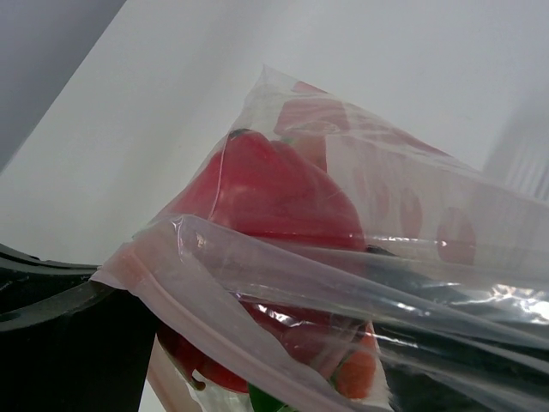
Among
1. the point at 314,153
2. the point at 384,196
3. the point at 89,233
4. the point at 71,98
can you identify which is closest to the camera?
the point at 384,196

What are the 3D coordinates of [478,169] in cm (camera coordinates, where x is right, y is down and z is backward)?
(21.0, -4.0, -34.2)

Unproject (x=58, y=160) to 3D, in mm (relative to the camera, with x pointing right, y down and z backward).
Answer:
(-325, -73, -501)

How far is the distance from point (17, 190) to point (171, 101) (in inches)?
10.76

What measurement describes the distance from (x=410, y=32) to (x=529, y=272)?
0.311 meters

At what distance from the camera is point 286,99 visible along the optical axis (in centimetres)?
42.5

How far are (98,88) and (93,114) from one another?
50 millimetres

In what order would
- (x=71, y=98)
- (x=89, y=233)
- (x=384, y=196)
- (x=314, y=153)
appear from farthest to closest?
(x=71, y=98) > (x=89, y=233) > (x=314, y=153) > (x=384, y=196)

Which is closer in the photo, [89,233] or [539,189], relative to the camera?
[539,189]

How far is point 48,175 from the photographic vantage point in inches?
19.52

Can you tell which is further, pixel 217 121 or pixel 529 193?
pixel 217 121

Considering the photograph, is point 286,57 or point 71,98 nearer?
point 286,57

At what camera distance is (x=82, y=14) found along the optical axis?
61.0cm

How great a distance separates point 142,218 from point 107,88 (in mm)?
246

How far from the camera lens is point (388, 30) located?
16.87 inches

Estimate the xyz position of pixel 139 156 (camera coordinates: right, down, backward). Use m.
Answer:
(-0.185, -0.072, -0.459)

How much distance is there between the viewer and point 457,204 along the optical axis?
32.6cm

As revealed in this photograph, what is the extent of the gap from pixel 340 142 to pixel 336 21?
0.193 metres

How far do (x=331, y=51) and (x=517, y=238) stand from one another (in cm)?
30.8

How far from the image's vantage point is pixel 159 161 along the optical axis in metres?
0.447

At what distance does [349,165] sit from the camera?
37.2 centimetres

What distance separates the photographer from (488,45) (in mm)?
388

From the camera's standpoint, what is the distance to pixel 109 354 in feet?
0.302
